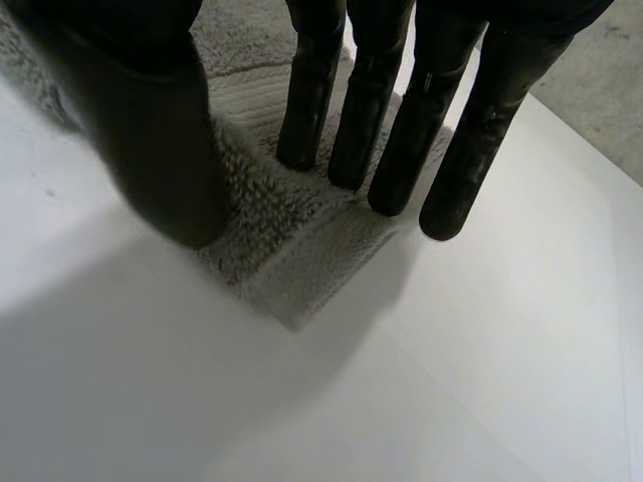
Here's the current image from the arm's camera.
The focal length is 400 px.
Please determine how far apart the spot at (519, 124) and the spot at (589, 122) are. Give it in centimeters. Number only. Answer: 16.6
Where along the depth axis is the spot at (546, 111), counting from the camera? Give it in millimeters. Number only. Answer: 537
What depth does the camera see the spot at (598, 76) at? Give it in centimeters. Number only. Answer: 51.1
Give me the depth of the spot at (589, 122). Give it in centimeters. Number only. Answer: 53.8
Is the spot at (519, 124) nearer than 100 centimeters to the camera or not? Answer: yes
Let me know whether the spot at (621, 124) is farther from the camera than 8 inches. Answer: yes
